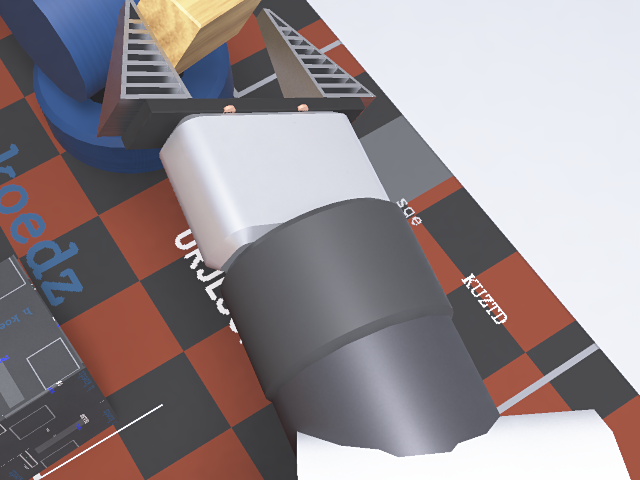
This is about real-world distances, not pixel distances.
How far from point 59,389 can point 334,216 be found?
0.632 feet

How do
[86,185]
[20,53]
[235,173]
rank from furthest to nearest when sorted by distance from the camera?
[20,53], [86,185], [235,173]

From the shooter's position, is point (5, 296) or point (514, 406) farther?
point (514, 406)

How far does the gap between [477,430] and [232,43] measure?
390mm

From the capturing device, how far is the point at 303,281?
1.061 feet

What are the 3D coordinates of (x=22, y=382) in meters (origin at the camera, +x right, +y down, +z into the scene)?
(-0.133, 0.064, 0.456)

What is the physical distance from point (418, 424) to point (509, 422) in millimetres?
33

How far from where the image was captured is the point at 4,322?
470 millimetres

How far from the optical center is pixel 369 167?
38.4 centimetres

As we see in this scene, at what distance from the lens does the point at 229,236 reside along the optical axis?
33.4 centimetres

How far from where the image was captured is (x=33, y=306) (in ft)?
1.553

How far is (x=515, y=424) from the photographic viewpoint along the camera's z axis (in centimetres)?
31.8

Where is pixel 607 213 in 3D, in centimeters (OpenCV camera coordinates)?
(36.1, -3.3, 128.1)

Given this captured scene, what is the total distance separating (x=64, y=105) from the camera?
57.9 centimetres

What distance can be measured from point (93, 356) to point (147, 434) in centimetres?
5.4

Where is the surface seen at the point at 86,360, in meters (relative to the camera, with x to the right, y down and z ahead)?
(-0.124, 0.064, 0.542)

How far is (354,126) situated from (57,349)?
23.3cm

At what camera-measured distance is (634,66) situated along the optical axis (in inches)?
54.68

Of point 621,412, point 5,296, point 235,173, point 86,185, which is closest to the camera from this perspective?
point 235,173

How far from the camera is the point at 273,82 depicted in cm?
62.6

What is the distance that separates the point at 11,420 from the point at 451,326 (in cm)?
22.2

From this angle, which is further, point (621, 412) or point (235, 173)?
point (621, 412)

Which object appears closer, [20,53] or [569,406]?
[569,406]
